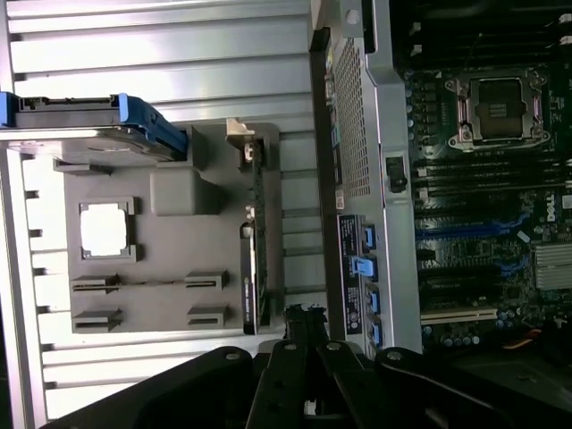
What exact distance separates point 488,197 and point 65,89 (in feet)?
1.435

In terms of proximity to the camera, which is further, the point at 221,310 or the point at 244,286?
the point at 221,310

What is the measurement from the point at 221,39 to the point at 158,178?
210 mm

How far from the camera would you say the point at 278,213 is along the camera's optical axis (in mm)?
355

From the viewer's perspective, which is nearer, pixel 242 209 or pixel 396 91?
pixel 396 91

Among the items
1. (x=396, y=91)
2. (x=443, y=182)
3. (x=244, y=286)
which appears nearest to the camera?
(x=396, y=91)

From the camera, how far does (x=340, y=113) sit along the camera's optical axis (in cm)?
28.7

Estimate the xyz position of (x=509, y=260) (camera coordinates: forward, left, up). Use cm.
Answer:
(34.5, -22.3, -4.1)

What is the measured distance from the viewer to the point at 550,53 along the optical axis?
1.104 ft

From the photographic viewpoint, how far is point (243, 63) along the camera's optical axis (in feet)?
1.163

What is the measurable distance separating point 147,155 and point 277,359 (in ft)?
0.735

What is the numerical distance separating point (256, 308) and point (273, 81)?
0.223 m

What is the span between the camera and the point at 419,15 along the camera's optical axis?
12.79 inches

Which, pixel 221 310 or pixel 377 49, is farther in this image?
pixel 221 310

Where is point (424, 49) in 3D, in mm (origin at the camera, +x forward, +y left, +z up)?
(332, -133, 161)

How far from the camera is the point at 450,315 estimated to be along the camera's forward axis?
1.094ft

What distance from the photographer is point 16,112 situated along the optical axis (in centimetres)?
20.3

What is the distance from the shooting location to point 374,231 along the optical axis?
0.701ft

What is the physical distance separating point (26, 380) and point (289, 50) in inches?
17.11

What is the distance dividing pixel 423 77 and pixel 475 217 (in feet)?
0.478

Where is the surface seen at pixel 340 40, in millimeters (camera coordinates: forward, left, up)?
(266, -42, 135)

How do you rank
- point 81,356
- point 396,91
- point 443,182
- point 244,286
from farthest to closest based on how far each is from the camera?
1. point 81,356
2. point 443,182
3. point 244,286
4. point 396,91

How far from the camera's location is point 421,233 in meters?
0.339
